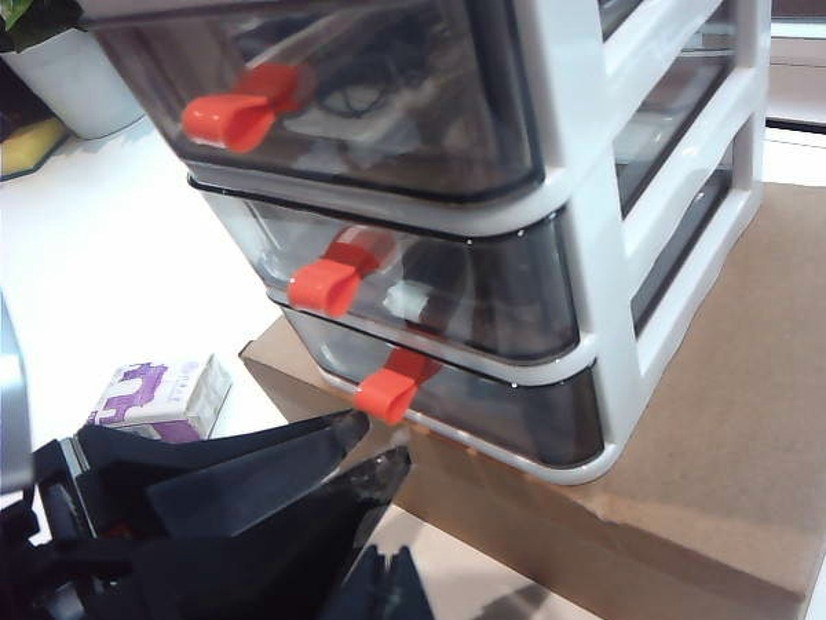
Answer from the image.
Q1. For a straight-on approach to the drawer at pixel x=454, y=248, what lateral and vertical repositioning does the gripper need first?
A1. Right 0.9 centimetres, up 2.0 centimetres

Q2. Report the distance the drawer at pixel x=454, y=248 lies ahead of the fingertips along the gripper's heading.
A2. Around 7.6 centimetres

